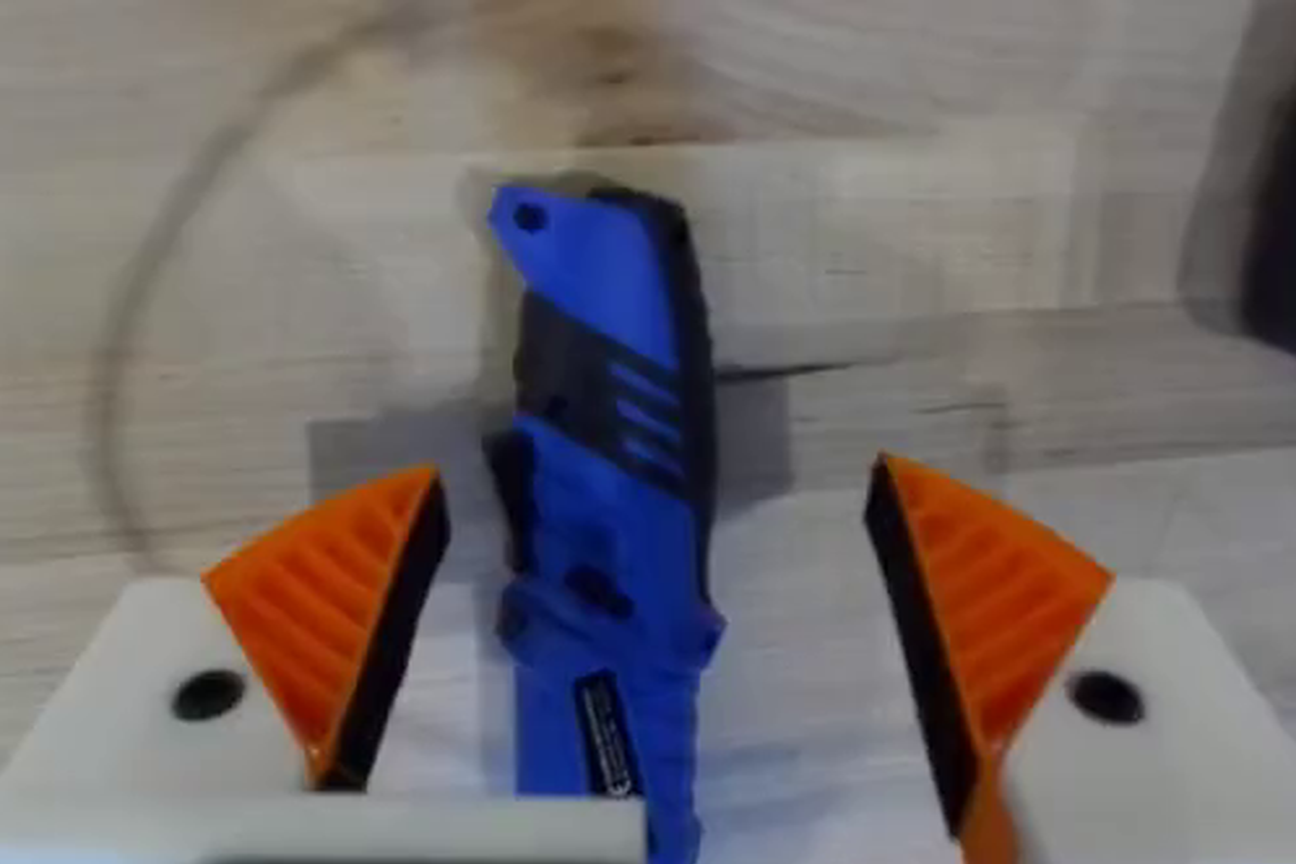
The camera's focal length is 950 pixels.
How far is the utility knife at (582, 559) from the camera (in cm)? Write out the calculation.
Physical size ≈ 4.7 cm
Endpoints: (508, 562), (708, 554)
Size in pixels = √((708 − 508)² + (562 − 554)²) = 200 px
Distance from the camera = focal length × physical size / size in pixels = 950 × 4.7 / 200 = 22.3 cm
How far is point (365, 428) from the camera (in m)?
0.238
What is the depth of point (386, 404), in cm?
23.8
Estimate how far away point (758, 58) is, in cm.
23.2
